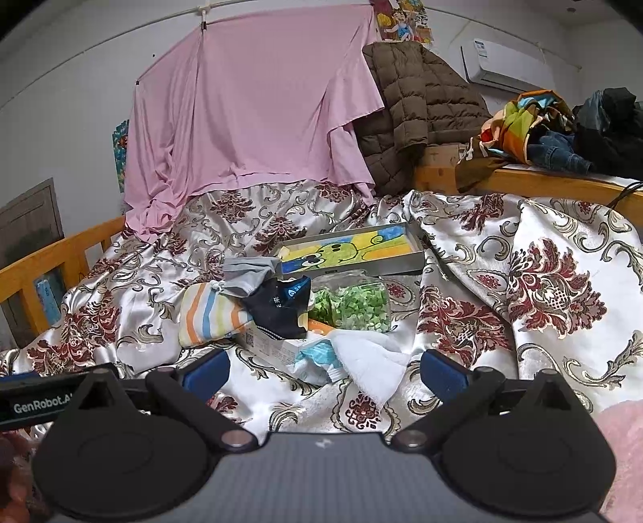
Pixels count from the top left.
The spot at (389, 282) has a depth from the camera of 541 millimetres.
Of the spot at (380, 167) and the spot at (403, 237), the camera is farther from the spot at (380, 167).
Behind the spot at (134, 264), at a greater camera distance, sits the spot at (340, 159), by 437 millimetres.
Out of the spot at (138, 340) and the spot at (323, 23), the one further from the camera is the spot at (323, 23).
